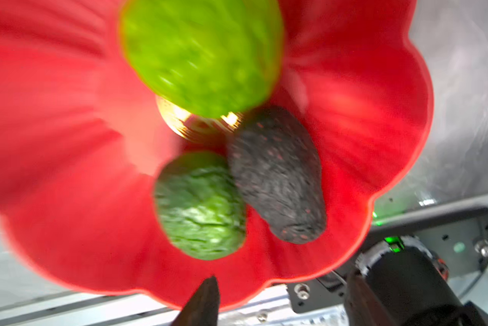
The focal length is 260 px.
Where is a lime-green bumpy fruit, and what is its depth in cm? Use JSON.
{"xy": [202, 18], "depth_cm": 9.5}
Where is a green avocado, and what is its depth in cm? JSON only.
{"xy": [199, 205], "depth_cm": 14.3}
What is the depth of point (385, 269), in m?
0.210
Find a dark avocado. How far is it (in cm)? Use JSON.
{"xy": [270, 149], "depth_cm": 13.6}
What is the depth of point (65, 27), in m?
0.138
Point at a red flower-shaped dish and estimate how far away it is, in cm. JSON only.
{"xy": [31, 124], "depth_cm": 14.7}
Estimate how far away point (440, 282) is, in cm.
19.6
